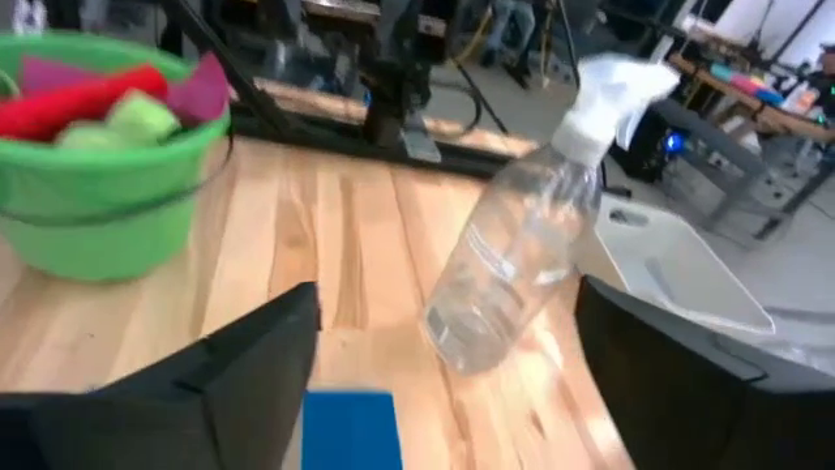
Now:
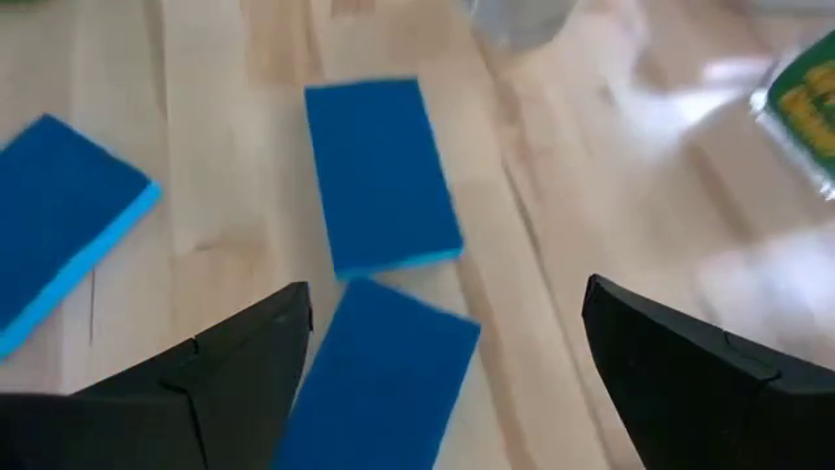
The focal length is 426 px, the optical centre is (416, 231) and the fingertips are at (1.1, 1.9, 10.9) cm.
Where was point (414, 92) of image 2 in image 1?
[389, 405]
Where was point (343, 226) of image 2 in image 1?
out of view
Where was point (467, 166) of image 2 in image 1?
out of view
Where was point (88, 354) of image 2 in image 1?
out of view
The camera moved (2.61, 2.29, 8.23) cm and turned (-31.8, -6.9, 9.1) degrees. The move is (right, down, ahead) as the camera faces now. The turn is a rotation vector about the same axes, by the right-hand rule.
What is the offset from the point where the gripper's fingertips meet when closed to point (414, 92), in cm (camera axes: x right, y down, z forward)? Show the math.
Same point in image 1: (389, 405)
Lens distortion: small
Without the rotation = (389, 405) rotated by (31.8, 6.9, -9.1) degrees = (449, 158)
Parallax in y = 158 - 92 = 66 px
Pixels from centre = 158 - 231 = -73 px
Depth = (focal length * move down - pixels from centre * move ahead) / parallax = (426 * 2.29 - (-73) * 8.23) / 66 = (975.54 - (-600.79)) / 66 = 1576.33 / 66 = 23.9 cm
Right of the camera = (x - centre x) * depth / focal length = (414 - 416) * 23.9 / 426 = -0.1 cm
Down from the camera = (y - centre y) * depth / focal length = (92 - 231) * 23.9 / 426 = -7.8 cm
Offset = (right, down, depth) - fingertips = (-0.1, -7.8, 23.9) - (1.1, 1.9, 10.9) = (-1.2, -9.7, 13.0) cm
Between the fingers? no
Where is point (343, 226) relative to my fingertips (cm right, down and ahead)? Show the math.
Same point in image 1: out of view, so can't triangulate
Depth by eye ≈ 20.4 cm
Right of the camera = (x - centre x) * depth / focal length = (343 - 416) * 20.4 / 426 = -3.5 cm
Down from the camera = (y - centre y) * depth / focal length = (226 - 231) * 20.4 / 426 = -0.2 cm
Offset = (right, down, depth) - fingertips = (-3.5, -0.2, 20.4) - (1.1, 1.9, 10.9) = (-4.6, -2.1, 9.5) cm
Between the fingers? no
